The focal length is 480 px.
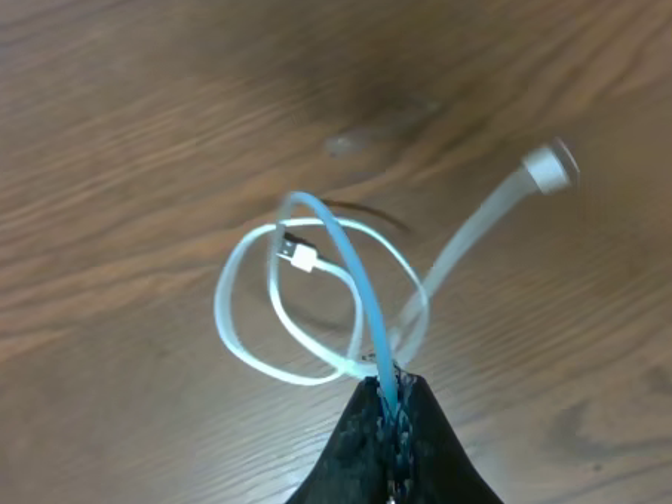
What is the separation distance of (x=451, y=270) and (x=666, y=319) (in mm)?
151

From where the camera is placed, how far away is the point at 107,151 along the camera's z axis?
1.115 ft

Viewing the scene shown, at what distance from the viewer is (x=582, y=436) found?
12.04 inches

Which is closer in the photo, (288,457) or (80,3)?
(288,457)

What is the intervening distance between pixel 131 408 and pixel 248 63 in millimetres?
244

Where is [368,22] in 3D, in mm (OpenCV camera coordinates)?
(23, -161, 334)

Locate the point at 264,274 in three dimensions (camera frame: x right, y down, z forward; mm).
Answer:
(-46, 15, 327)

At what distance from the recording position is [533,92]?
32.3 centimetres

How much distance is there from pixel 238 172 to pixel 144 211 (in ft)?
0.221

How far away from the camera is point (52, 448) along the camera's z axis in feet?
1.079

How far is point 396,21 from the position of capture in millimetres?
333

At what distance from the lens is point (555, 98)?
32.2cm

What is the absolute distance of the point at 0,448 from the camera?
0.331 metres

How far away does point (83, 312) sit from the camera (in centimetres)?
33.3

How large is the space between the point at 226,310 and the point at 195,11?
0.209 m

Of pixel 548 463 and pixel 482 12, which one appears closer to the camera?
pixel 548 463
